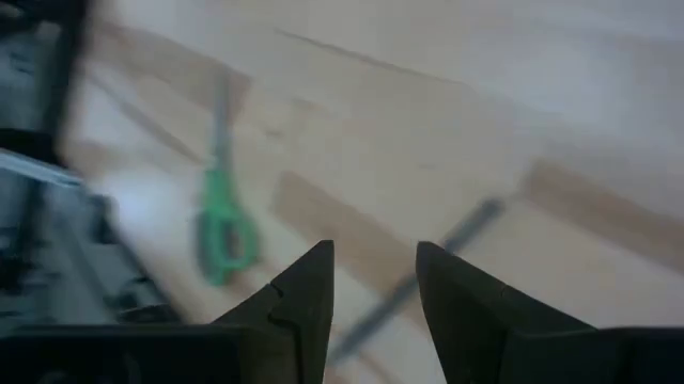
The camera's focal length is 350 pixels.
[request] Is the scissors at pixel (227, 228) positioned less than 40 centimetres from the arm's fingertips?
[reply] Yes
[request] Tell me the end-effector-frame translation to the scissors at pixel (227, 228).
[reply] Left: 11.0 centimetres, then down: 7.5 centimetres, then forward: 17.2 centimetres
